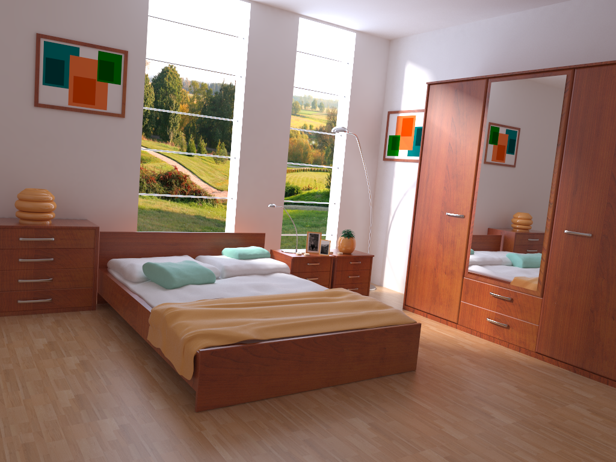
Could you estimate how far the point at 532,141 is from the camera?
3743mm

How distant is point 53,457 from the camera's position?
201 centimetres

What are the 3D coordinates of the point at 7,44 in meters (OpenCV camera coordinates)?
(-2.10, -1.31, 3.73)

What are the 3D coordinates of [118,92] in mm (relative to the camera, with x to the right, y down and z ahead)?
(-1487, -1082, 4179)

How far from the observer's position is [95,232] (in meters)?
3.84

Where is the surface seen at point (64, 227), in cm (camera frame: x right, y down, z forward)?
(-170, -2, 372)

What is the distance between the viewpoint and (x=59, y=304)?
3.78 meters

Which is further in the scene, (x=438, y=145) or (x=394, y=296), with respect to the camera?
(x=394, y=296)

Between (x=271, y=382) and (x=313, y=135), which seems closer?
(x=271, y=382)

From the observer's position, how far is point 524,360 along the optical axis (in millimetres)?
3655

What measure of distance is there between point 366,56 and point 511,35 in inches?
60.0

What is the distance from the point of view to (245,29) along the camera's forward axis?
4.77 metres

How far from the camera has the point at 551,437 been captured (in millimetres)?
2538

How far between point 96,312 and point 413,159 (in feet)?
10.6

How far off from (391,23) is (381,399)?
3.62 meters

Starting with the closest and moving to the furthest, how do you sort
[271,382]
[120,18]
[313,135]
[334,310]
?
1. [271,382]
2. [334,310]
3. [120,18]
4. [313,135]

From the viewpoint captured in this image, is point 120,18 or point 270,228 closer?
point 120,18

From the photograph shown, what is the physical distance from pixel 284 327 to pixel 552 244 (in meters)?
2.00

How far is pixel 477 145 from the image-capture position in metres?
4.13

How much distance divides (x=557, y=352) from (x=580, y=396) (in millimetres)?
527

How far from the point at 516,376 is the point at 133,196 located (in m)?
3.15

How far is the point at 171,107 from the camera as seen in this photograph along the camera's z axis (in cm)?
653

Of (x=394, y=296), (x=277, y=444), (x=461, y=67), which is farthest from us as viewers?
(x=394, y=296)
